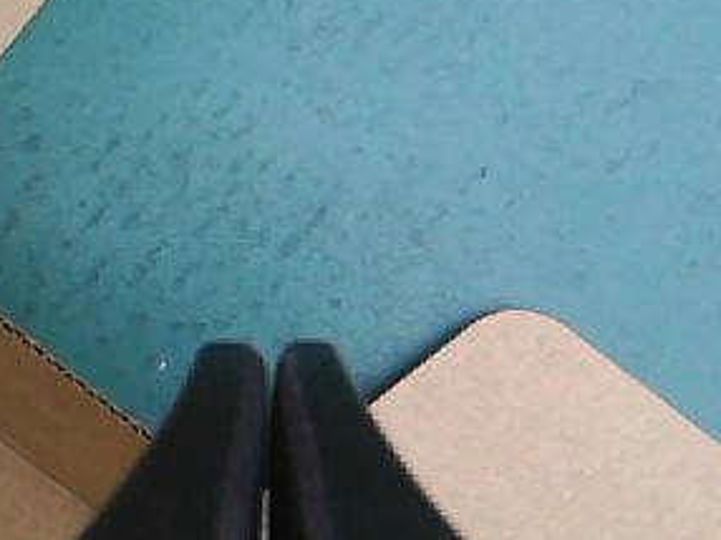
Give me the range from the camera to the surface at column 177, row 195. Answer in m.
0.291 meters
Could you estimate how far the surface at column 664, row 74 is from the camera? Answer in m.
0.313 meters
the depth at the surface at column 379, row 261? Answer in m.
0.300 meters
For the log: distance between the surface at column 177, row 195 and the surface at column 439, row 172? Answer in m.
0.064 meters
